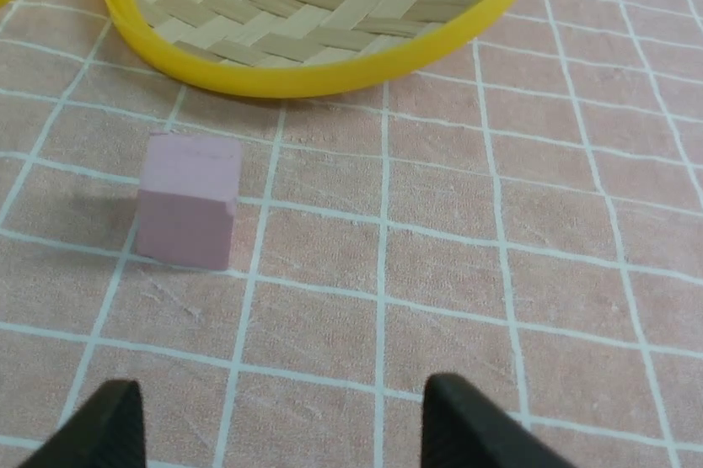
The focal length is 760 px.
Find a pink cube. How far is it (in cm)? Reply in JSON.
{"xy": [188, 189], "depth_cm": 26.1}
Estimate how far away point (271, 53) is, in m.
0.361
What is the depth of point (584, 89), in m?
0.395
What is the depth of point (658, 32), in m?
0.447
